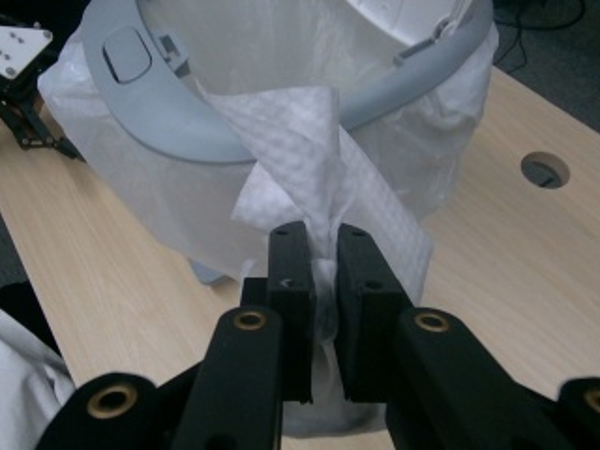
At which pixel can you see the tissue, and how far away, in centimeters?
(319, 177), 11.7 centimeters

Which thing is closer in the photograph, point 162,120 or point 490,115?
point 162,120

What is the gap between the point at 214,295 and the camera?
40.0cm

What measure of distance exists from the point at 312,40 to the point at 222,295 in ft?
0.800

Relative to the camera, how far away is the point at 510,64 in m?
1.433

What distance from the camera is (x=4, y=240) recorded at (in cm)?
122.1

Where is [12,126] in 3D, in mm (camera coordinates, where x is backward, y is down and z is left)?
(-398, -101, 295)

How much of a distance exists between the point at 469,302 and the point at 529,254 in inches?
3.20

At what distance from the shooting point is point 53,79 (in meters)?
0.216

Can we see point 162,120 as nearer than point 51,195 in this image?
Yes

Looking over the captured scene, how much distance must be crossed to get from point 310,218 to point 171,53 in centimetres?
15.4

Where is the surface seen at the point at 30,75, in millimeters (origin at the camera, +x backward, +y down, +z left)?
(-395, -152, 274)

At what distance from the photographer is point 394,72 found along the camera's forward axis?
186mm

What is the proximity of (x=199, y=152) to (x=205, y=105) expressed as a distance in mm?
24

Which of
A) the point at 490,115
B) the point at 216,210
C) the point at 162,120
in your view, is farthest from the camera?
the point at 490,115

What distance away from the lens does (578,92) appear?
136.1cm

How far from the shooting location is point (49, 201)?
1.512ft

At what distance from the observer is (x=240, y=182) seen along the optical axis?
18.5cm
